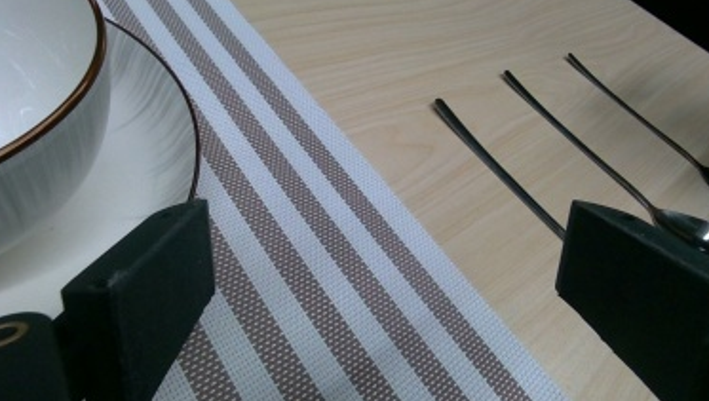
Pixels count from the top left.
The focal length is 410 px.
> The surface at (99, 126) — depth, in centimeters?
11.4 centimeters
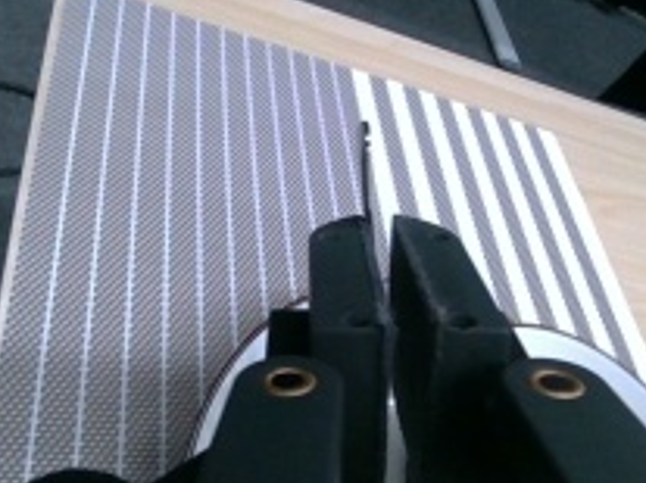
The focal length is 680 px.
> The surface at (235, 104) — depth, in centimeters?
31.9 centimeters
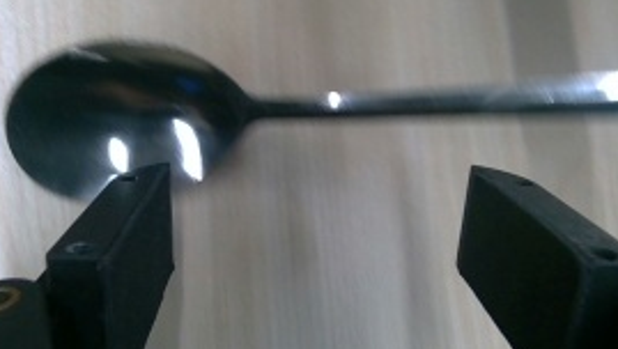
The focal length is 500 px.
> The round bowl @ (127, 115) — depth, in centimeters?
9.3 centimeters
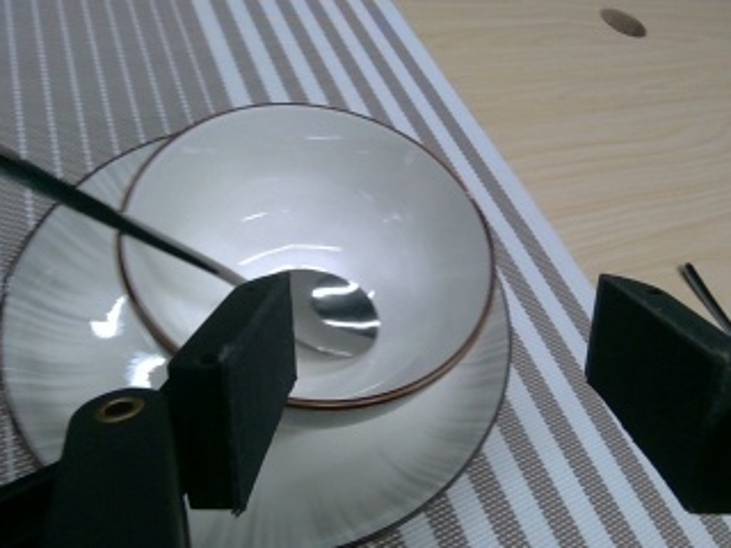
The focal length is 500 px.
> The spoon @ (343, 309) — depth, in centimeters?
20.0 centimeters
